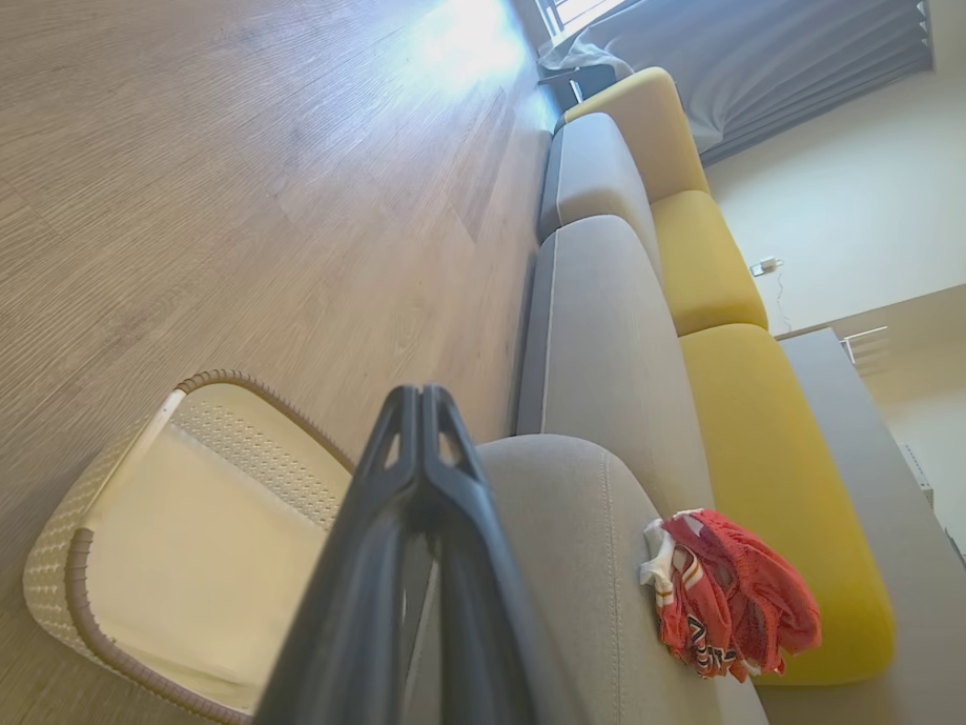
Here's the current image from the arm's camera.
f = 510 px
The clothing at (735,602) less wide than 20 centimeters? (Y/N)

Y.

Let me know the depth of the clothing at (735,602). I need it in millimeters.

Approximately 541 millimeters.

